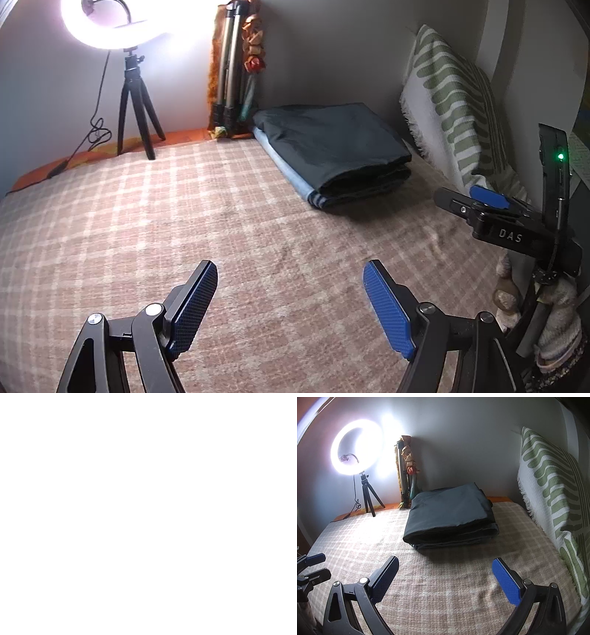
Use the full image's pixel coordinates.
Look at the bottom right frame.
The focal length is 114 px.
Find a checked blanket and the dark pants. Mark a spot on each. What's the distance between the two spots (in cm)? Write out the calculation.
Checked blanket: pixel (444, 588), depth ≈ 19.5 cm
Dark pants: pixel (450, 513), depth ≈ 27.4 cm
Gap in the image plane ≈ 14.9 cm
Depth gap = 27.4 - 19.5 = 7.9 cm
Total distance = sqrt(gap in the image plane^2 + depth gap^2) = sqrt(14.9^2 + 7.9^2) = 16.9 cm
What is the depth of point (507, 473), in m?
0.456
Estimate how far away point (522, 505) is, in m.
0.546
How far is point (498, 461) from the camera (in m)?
0.426
